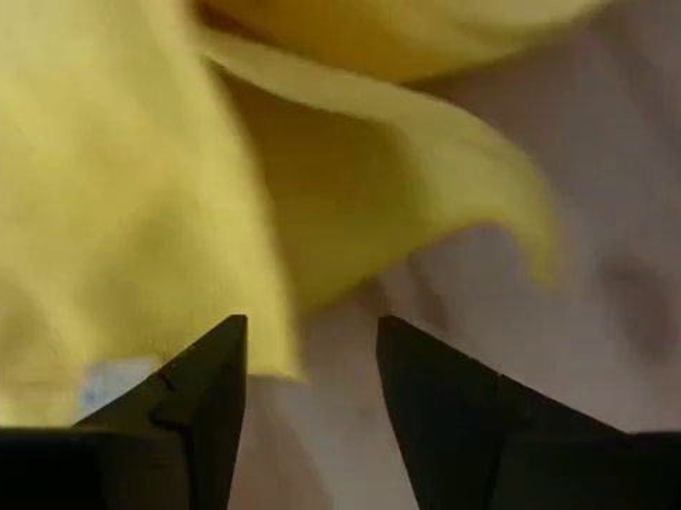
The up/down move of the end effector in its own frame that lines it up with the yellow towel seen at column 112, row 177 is 3.1 centimetres up.
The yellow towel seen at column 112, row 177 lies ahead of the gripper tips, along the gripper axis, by 4.6 centimetres.
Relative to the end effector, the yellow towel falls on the left.
